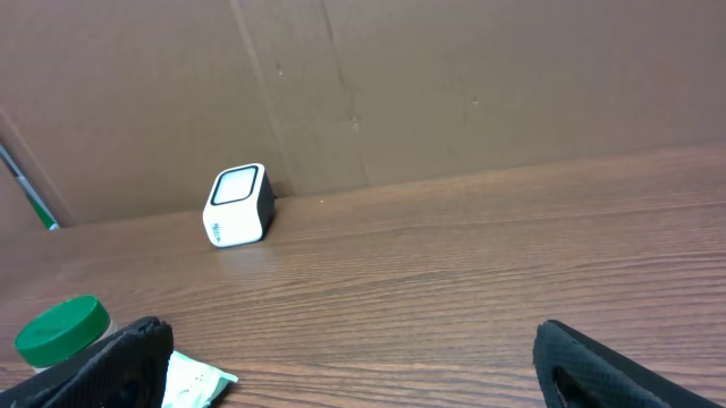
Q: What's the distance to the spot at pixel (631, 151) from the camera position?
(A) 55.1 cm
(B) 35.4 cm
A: (A) 55.1 cm
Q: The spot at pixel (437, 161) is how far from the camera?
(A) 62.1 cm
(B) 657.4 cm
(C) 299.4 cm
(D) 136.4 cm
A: (A) 62.1 cm
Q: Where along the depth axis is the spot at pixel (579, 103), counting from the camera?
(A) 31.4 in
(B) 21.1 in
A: (B) 21.1 in
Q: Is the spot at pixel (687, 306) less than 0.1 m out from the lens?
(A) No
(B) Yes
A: (A) No
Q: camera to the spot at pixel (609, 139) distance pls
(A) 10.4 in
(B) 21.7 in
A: (B) 21.7 in
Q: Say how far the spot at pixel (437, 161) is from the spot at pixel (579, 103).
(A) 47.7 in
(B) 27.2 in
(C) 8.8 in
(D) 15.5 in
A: (C) 8.8 in
